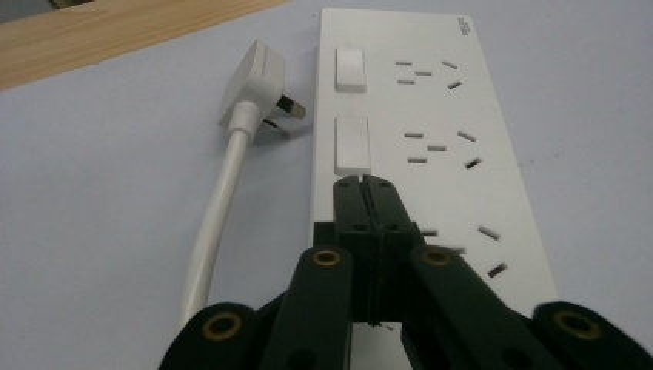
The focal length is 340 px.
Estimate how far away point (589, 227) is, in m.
0.153
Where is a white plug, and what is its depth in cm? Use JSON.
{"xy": [254, 88], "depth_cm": 13.8}
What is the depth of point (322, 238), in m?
0.087
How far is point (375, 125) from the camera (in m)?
0.144
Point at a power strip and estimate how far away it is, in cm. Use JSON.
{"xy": [411, 127], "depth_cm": 14.5}
